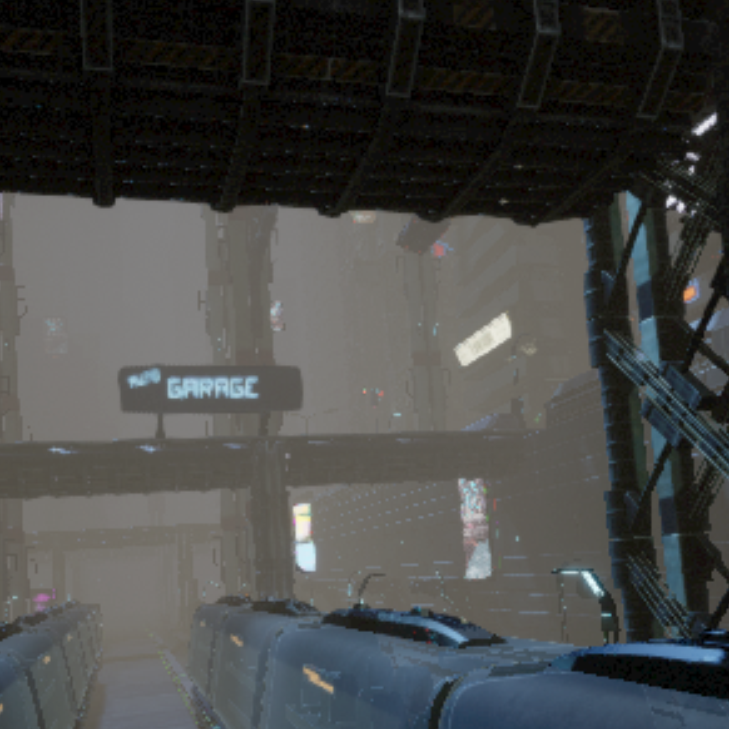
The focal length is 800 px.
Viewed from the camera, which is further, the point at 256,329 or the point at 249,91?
the point at 256,329

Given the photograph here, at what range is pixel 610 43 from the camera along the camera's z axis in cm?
845

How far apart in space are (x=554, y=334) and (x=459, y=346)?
10883 millimetres

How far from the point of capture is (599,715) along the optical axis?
7104 millimetres

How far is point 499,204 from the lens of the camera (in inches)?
409

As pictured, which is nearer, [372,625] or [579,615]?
[372,625]

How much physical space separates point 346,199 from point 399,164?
72 centimetres

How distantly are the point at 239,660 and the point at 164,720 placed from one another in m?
21.2

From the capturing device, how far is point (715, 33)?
8850 mm

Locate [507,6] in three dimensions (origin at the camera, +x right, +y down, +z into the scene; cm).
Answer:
(129, -321, 818)

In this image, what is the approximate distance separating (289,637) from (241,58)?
34.1ft

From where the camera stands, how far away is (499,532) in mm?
43263

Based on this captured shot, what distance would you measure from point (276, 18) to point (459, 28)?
5.51 feet

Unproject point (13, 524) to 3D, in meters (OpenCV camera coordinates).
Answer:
(-23.37, 10.78, 51.25)

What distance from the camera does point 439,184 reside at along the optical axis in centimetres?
974

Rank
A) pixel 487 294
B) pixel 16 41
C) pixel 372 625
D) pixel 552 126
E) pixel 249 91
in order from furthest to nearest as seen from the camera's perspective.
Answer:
pixel 487 294
pixel 372 625
pixel 552 126
pixel 249 91
pixel 16 41

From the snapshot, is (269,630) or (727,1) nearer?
(727,1)

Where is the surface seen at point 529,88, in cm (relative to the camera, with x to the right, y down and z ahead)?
(155, -253, 831)

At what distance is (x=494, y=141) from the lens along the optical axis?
8.83 m

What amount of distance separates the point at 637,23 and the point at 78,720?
968 inches

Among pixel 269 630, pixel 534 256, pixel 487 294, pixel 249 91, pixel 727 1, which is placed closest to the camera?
pixel 249 91

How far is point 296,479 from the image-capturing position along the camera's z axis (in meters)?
37.4

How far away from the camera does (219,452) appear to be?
35.8 metres
